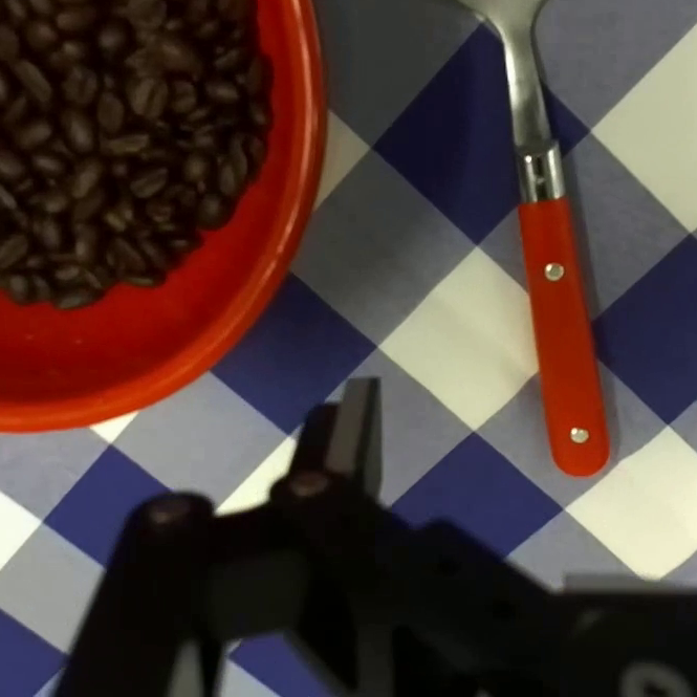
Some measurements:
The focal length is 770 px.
[request] Where along the depth axis is the red-orange handle near (565, 347), counting from the camera? [inches]
[reply] 8.4 inches
[request] Could you tell me the width of the red-orange handle near (565, 347)? [inches]
[reply] 0.6 inches
